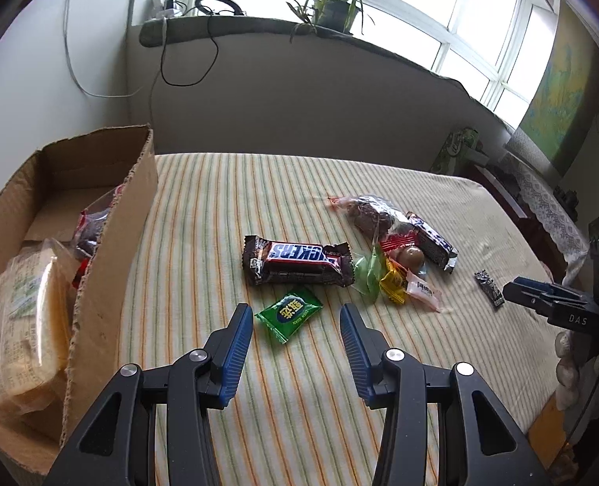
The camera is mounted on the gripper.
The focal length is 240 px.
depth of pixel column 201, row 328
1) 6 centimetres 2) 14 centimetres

2) 14 centimetres

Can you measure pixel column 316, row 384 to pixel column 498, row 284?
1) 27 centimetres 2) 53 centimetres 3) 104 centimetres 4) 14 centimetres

1) 27 centimetres

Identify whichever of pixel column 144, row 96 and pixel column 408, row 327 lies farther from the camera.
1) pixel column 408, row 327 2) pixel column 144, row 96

2) pixel column 144, row 96

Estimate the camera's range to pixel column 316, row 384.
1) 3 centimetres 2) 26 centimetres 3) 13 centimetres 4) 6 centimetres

3) 13 centimetres

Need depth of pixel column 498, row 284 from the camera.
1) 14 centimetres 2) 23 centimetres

2) 23 centimetres

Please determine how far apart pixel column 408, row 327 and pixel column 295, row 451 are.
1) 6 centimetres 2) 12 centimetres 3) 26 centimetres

2) 12 centimetres

